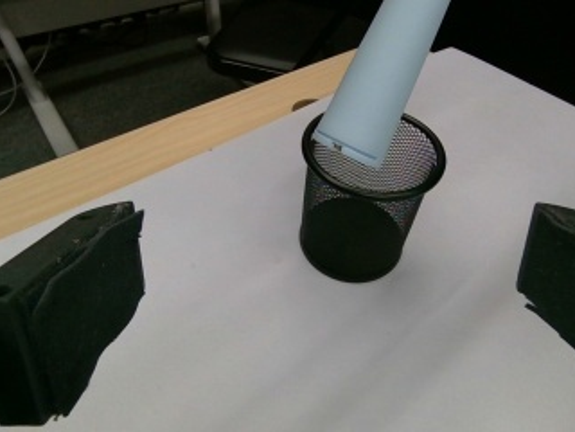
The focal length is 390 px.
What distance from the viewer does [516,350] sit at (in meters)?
0.259

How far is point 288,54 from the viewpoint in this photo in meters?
0.949

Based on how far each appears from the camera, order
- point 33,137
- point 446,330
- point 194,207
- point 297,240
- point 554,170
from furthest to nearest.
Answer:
point 33,137 → point 554,170 → point 194,207 → point 297,240 → point 446,330

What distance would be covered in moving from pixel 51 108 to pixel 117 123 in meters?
0.229

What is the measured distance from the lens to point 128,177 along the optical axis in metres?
0.388

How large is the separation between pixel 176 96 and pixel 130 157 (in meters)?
1.272

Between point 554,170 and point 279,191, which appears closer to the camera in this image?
point 279,191

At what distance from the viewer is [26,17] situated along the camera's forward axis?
1.308 meters

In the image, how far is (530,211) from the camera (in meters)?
0.342

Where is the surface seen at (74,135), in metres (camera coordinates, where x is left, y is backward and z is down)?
(0.741, -1.390, -0.279)

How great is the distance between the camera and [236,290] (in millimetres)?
285

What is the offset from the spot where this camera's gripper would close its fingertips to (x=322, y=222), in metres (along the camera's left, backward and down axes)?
(-0.008, -0.148, 0.002)

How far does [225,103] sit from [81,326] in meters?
0.437

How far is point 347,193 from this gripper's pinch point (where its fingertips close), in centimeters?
11.2

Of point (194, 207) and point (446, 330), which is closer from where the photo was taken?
point (446, 330)

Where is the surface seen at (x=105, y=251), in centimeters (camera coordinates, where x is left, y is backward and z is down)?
(3.4, -7.3, 0.6)

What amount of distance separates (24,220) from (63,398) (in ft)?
1.137

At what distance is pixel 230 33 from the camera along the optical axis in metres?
1.013

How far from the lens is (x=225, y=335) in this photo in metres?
0.263

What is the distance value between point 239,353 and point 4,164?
4.485 ft

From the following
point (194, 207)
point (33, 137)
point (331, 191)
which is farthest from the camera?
point (33, 137)

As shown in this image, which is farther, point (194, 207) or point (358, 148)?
point (194, 207)

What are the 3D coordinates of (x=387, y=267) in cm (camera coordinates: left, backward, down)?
(-7.5, -28.8, 3.8)

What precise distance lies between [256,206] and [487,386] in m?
0.217

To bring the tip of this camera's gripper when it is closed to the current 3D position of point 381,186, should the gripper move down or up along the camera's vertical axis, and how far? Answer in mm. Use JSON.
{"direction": "up", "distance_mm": 23}

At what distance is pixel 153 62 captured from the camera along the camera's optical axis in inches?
68.12

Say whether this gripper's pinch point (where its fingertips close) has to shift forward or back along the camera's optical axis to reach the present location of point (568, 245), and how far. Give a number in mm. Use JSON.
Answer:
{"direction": "back", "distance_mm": 36}
